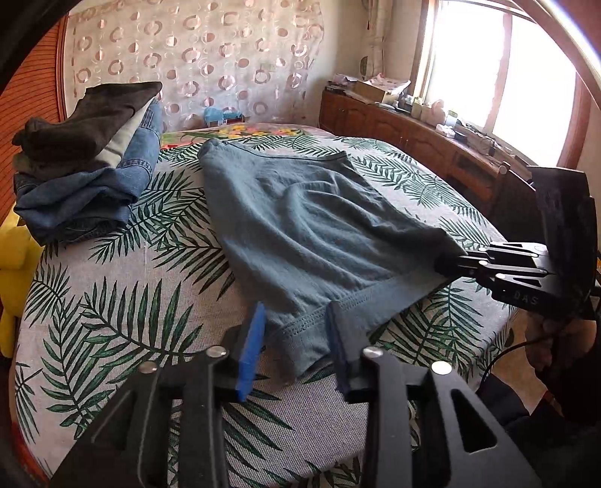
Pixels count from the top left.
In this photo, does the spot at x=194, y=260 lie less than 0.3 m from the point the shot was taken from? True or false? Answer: true
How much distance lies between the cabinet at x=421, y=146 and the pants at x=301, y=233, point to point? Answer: 1.491 m
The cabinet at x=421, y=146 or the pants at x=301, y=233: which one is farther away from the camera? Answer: the cabinet
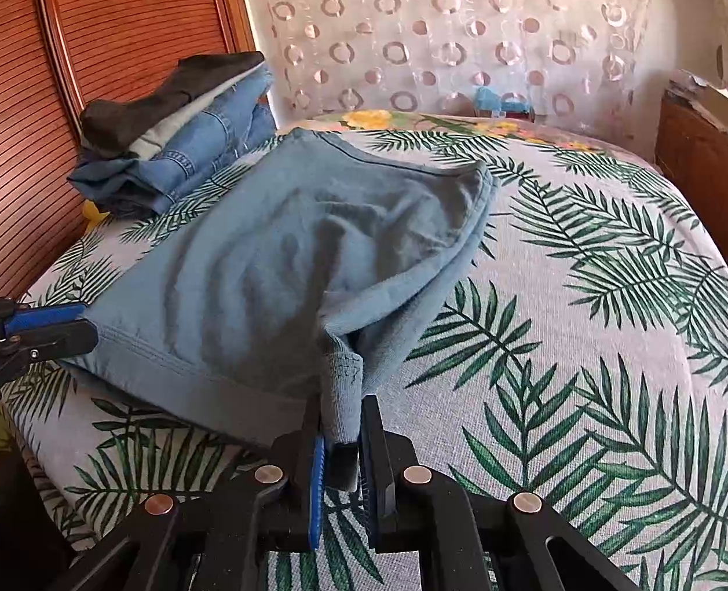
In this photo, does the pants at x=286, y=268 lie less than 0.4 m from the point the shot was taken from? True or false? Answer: true
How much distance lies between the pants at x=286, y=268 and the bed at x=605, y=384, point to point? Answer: 0.197 m
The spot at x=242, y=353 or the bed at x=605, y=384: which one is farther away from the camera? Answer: the spot at x=242, y=353
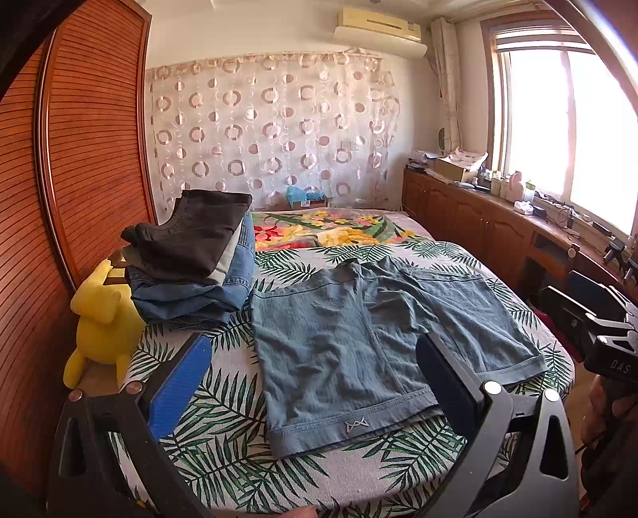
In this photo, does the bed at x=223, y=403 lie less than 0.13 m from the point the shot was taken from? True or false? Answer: false
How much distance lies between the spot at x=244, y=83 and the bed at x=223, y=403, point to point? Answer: 2.202 m
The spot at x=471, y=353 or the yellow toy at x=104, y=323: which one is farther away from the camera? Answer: the yellow toy at x=104, y=323
